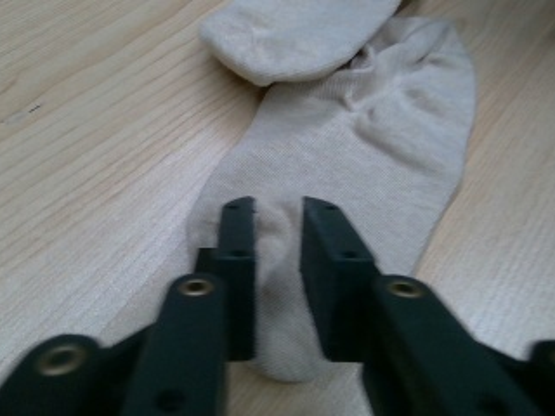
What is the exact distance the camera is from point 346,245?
3.22 inches

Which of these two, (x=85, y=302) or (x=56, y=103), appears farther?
(x=56, y=103)

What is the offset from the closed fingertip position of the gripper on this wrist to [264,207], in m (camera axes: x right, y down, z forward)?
(-0.003, -0.008, 0.011)

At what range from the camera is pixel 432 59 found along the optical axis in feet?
0.597

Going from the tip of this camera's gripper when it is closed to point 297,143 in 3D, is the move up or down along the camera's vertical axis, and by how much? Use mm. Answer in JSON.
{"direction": "up", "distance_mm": 32}

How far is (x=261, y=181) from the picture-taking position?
0.133 meters

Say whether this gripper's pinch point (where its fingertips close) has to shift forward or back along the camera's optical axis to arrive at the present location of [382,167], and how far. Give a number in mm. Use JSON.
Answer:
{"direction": "forward", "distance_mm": 32}

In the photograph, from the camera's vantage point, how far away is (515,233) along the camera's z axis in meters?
0.149

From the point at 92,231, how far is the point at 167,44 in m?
0.104

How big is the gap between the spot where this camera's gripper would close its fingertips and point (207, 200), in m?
0.031

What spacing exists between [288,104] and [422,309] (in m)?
0.114

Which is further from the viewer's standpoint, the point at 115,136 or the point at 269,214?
the point at 115,136

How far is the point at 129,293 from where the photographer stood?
0.400 ft

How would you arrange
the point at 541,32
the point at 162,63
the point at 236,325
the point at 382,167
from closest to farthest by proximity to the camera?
the point at 236,325
the point at 382,167
the point at 162,63
the point at 541,32

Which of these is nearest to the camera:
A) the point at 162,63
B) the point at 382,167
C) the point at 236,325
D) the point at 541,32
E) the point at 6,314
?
the point at 236,325

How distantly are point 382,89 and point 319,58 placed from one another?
0.031 m

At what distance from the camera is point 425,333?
6.1 cm

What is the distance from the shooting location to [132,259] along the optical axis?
128 millimetres

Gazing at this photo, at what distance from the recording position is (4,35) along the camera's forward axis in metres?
0.175

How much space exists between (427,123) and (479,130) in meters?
0.030

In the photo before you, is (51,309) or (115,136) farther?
(115,136)

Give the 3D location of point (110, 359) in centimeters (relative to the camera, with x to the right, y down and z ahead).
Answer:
(-2.8, 2.5, 6.0)

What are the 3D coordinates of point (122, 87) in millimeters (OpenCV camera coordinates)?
(-71, -55, 165)

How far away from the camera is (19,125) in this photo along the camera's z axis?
150 mm

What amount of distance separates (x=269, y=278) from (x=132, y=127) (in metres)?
0.093

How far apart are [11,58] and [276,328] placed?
0.586 feet

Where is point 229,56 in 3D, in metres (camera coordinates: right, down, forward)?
(-0.021, -0.065, 0.160)
